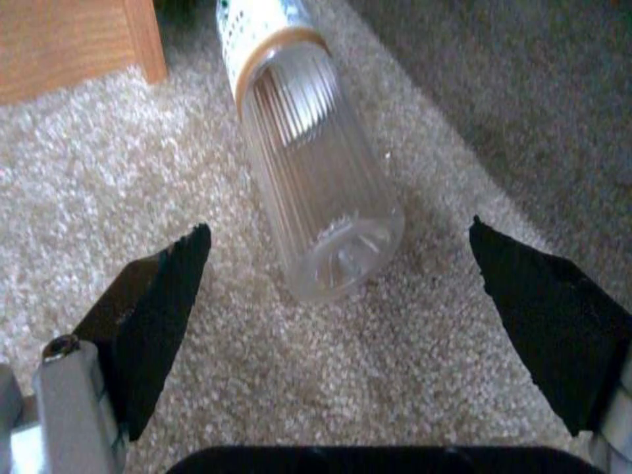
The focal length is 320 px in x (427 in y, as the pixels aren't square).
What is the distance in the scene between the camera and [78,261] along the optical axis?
0.466 ft

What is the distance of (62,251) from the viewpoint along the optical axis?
143mm

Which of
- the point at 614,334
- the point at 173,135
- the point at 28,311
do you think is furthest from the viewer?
the point at 173,135

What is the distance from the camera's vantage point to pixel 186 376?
130 millimetres

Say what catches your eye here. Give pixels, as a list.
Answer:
- clear bottle (316, 172)

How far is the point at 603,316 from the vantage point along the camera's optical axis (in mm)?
74

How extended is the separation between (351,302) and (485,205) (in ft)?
0.32

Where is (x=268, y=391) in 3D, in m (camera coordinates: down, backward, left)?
(0.047, -0.133, 0.019)

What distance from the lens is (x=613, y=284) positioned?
18.1cm

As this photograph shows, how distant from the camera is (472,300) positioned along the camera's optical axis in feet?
0.53

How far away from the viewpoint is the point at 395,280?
0.529ft

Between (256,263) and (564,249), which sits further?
(564,249)

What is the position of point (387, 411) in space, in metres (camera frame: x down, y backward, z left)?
(0.055, -0.136, -0.030)

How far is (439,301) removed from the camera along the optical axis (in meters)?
0.16

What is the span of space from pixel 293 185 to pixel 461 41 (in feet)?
0.67

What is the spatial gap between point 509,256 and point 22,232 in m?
0.20

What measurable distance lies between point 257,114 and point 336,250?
0.201ft

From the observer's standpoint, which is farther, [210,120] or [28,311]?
[210,120]
